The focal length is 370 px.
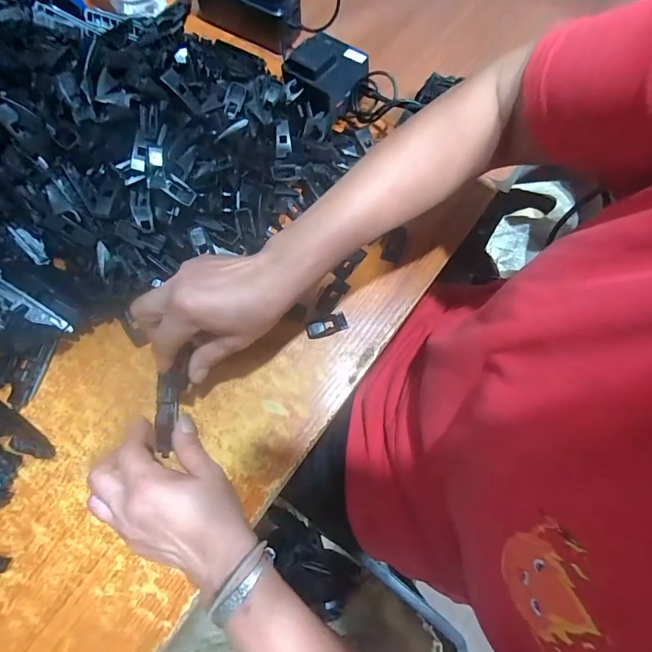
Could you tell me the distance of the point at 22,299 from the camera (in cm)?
34.9

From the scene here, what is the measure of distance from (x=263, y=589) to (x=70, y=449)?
226 millimetres

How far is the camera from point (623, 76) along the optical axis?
20.6 cm

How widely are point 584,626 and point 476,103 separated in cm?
32.3

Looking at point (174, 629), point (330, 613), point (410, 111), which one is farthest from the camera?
point (330, 613)

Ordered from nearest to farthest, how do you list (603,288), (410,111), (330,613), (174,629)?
1. (603,288)
2. (174,629)
3. (410,111)
4. (330,613)

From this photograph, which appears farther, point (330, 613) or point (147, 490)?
point (330, 613)

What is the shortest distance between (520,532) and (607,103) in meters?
0.25

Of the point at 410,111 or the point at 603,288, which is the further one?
the point at 410,111

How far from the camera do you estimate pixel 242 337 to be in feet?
0.95

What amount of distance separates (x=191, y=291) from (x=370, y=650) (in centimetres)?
77.2

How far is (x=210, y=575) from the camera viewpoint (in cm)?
26.7

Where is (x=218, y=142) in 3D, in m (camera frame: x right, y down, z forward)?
(-0.109, -0.187, 0.378)

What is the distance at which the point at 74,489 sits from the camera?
1.113 feet

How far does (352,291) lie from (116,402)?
26.2 cm

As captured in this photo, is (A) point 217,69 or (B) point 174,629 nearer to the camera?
(B) point 174,629

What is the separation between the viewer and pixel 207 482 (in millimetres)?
293

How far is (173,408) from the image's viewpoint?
1.152 ft

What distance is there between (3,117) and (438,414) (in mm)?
456

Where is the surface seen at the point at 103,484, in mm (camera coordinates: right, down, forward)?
(-174, 124, 291)

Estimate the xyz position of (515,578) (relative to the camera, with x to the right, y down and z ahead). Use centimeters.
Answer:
(10.7, 14.2, 21.0)

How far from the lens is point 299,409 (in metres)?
0.36

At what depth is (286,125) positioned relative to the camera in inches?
16.05
